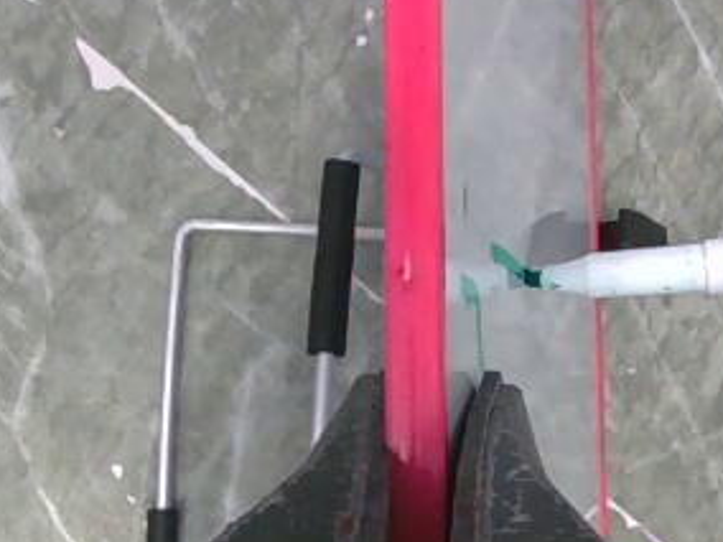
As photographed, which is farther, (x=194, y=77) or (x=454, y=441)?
(x=194, y=77)

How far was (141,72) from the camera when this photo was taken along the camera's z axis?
0.394 meters

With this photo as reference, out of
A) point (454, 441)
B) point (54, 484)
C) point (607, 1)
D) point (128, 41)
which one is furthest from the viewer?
point (607, 1)

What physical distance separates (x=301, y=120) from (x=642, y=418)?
166 millimetres

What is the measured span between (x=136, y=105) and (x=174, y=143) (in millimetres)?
18

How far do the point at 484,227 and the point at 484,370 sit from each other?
0.019 meters

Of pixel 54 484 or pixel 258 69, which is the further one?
pixel 258 69

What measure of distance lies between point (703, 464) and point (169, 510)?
0.193m

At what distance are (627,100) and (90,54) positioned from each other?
198 mm

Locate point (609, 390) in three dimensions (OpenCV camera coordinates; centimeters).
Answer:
(9.3, 4.4, 39.9)

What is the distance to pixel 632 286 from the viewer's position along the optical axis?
189 mm

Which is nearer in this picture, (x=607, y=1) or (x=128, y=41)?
(x=128, y=41)

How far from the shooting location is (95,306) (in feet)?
1.246

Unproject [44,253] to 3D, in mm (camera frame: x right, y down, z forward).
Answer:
(-104, -6, 380)

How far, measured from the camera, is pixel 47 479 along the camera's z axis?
1.211ft

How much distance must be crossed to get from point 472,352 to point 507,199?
0.136 ft

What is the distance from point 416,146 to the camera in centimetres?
11.9

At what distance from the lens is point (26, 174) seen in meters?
0.383

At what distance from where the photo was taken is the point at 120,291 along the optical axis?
1.253ft

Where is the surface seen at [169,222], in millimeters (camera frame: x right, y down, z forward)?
(-64, -17, 387)

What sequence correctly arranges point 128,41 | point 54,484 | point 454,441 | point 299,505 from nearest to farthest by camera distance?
point 299,505 → point 454,441 → point 54,484 → point 128,41

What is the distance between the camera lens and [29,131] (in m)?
0.386

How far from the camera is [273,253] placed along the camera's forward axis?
39.1 cm
